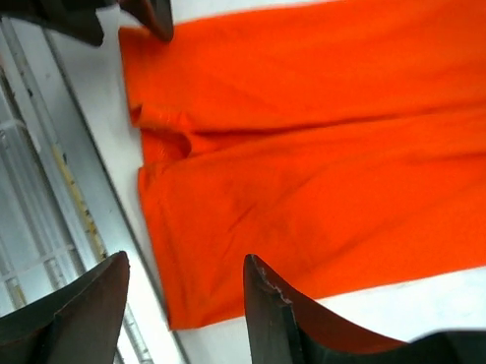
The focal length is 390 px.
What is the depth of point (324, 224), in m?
0.260
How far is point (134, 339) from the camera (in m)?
0.266
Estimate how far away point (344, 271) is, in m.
0.256
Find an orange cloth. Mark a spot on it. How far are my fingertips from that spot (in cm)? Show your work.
Where the fingertips would meet: at (184, 263), depth ≈ 14.9 cm
Orange cloth: at (331, 140), depth ≈ 26.6 cm
Ahead = object depth - fingertip depth = 26.6 - 14.9 = 11.7 cm
Right of the fingertips ≈ 9.6 cm
Down from the fingertips ≈ -7.2 cm
Straight-line distance = sqrt(ahead^2 + right^2 + down^2) = sqrt(11.7^2 + 9.6^2 + (-7.2)^2) = 16.8 cm
